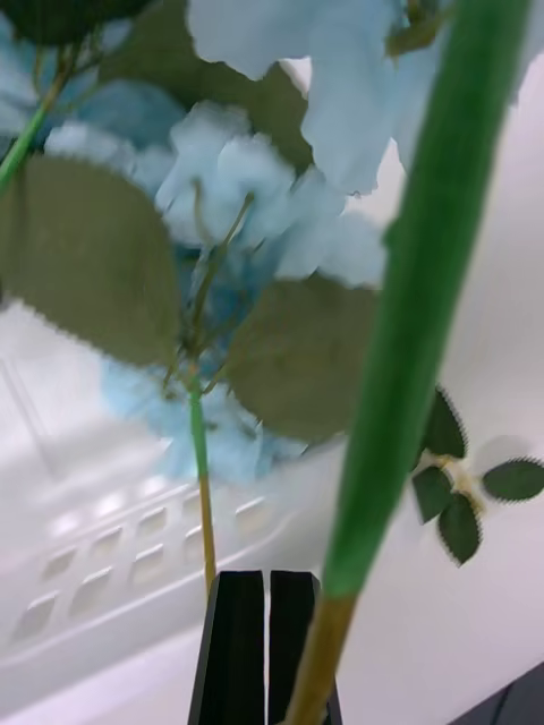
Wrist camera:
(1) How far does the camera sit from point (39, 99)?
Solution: The camera depth at point (39, 99) is 17.3 centimeters.
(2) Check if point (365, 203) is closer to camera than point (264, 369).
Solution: no
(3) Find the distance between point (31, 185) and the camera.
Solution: The camera's distance to point (31, 185) comes out to 17.7 centimeters.
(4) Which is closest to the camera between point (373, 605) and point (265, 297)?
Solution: Between point (373, 605) and point (265, 297), the one more in the foreground is point (265, 297).
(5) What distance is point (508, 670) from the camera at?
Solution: Relative to the camera, point (508, 670) sits at a depth of 31.6 centimeters.
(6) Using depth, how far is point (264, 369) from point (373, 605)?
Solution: The direct distance between point (264, 369) and point (373, 605) works out to 19.4 centimeters.
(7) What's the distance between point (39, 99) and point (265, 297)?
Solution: A straight line from point (39, 99) to point (265, 297) would be 11.9 centimeters long.
